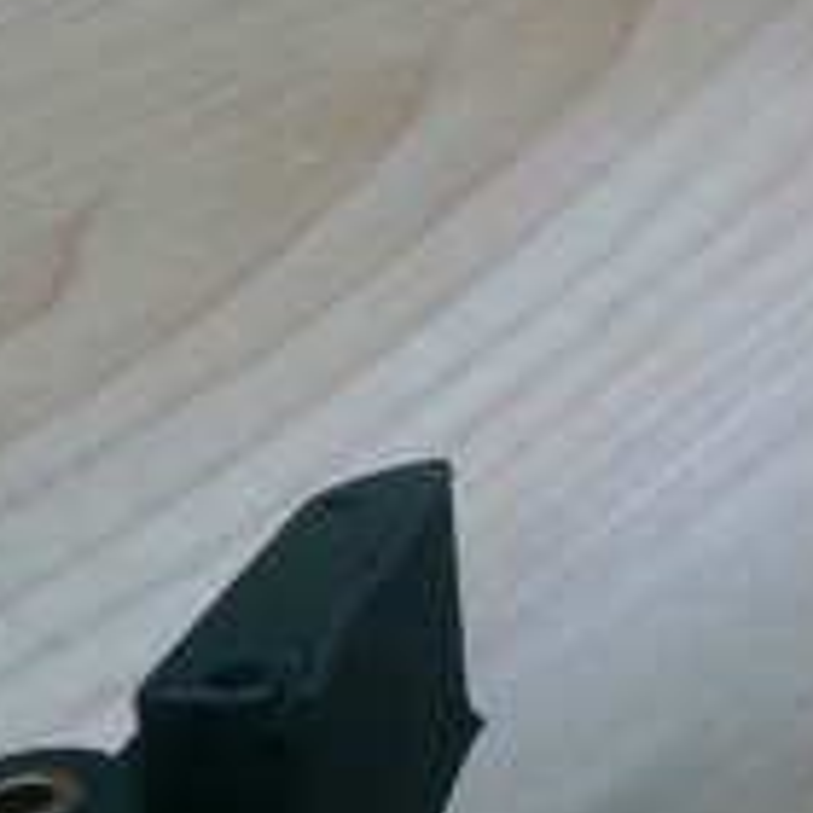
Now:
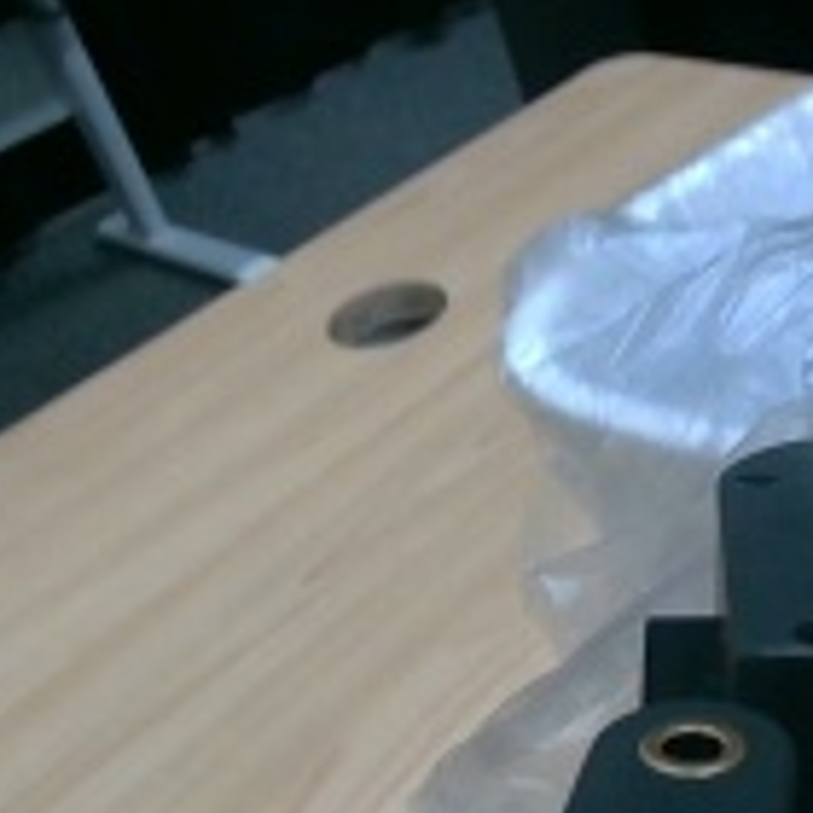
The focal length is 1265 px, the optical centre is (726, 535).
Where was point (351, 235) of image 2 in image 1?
out of view
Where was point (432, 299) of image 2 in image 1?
out of view
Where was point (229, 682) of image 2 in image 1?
out of view
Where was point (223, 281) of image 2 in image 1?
out of view
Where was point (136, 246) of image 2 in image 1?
out of view
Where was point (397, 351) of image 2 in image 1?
out of view
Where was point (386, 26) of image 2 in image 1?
out of view
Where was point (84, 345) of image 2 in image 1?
out of view
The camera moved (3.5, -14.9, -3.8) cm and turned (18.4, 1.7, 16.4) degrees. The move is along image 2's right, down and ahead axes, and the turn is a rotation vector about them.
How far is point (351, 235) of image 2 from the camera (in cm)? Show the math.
In image 1: out of view, so can't triangulate
Depth ≈ 57.0 cm
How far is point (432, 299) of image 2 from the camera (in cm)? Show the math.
In image 1: out of view, so can't triangulate
Depth ≈ 51.3 cm
